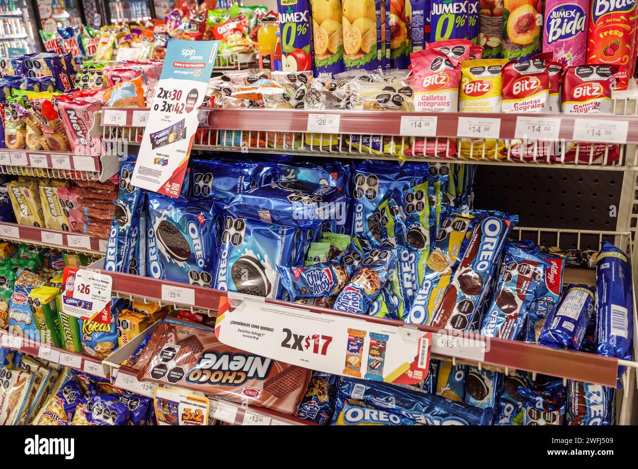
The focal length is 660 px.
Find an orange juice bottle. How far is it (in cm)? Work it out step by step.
Pixel: (267, 40)
Edge pixels: (265, 68), (270, 14)
Span in the image = √((270 - 265)² + (68 - 14)²) = 54 px
Actual span ≈ 14.6 cm
Depth = focal length × actual span / span in the image = 660 × 14.6 / 54 = 178.4 cm
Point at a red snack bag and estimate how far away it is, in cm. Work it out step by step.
Pixel: (589, 101)
Edge pixels: (589, 65), (589, 162)
Span in the image = 162 - 65 = 97 px
Actual span ≈ 16.9 cm
Depth = focal length × actual span / span in the image = 660 × 16.9 / 97 = 115.0 cm
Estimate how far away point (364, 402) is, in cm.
149.0
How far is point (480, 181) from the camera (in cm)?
171.1
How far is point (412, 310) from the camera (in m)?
1.38
